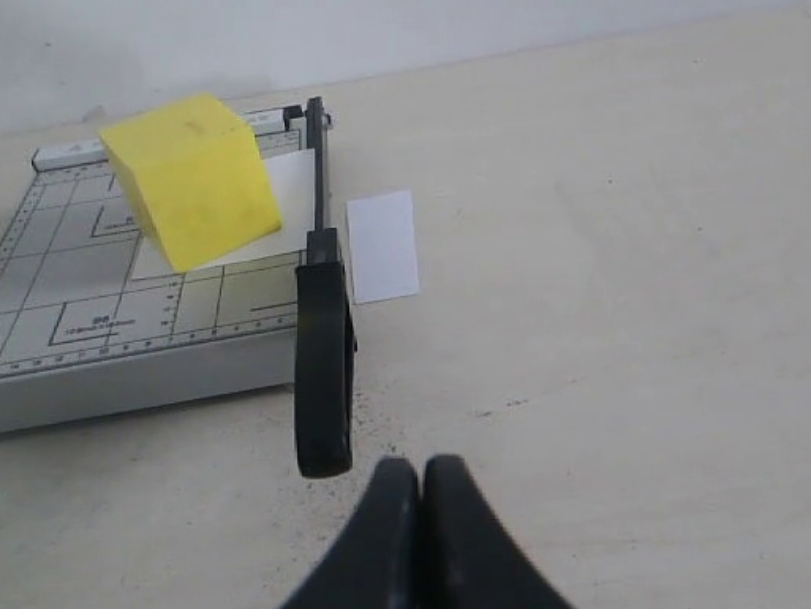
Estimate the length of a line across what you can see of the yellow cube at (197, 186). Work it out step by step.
Actual span ≈ 8.1 cm
Opposite edges: (164, 106), (225, 252)
Span in the image = √((225 − 164)² + (252 − 106)²) = 158 px
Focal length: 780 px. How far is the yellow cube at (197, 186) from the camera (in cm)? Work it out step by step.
Depth = focal length × actual span ÷ span in the image = 780 × 8.1 ÷ 158 = 40.0 cm
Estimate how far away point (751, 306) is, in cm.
37.4
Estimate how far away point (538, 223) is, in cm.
45.1
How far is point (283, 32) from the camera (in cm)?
61.7
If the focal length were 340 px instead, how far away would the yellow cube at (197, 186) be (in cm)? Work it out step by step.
Depth = focal length × actual span ÷ span in the image = 340 × 8.1 ÷ 158 = 17.4 cm
